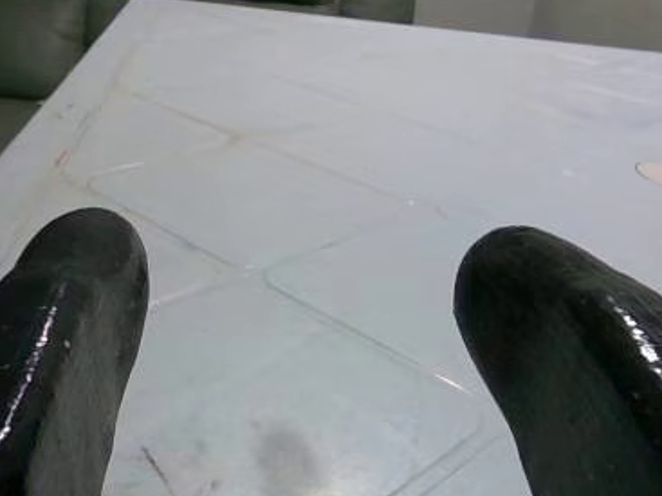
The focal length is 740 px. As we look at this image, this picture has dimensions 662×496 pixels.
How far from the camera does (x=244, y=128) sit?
454 millimetres

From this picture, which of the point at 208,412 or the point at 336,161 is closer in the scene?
the point at 208,412

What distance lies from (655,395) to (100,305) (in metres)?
0.06

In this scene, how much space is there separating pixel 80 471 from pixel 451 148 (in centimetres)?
41.2

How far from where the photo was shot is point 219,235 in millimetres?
327

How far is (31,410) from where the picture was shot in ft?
0.20

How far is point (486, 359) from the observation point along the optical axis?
0.340 feet

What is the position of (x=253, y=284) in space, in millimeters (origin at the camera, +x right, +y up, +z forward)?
(-32, -14, 295)

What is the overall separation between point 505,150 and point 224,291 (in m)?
0.25

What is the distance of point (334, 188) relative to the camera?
388mm

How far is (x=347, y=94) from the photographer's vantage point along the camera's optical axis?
54.5 cm

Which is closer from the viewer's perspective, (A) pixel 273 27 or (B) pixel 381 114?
(B) pixel 381 114

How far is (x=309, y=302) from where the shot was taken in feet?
0.95

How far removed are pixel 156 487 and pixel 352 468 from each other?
0.06 meters

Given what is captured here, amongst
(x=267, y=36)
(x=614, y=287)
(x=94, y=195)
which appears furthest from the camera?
(x=267, y=36)

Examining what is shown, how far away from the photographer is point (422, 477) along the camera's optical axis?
0.22 meters

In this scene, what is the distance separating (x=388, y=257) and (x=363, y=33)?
1.587 feet

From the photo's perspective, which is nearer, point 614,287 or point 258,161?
point 614,287

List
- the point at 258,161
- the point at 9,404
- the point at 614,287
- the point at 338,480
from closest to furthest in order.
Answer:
the point at 9,404 → the point at 614,287 → the point at 338,480 → the point at 258,161

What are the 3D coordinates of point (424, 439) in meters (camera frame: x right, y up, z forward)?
(0.027, -0.057, 0.231)

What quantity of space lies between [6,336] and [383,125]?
1.428 feet

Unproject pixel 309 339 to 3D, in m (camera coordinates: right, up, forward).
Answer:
(-0.008, -0.033, 0.267)

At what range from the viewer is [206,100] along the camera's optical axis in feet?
1.61
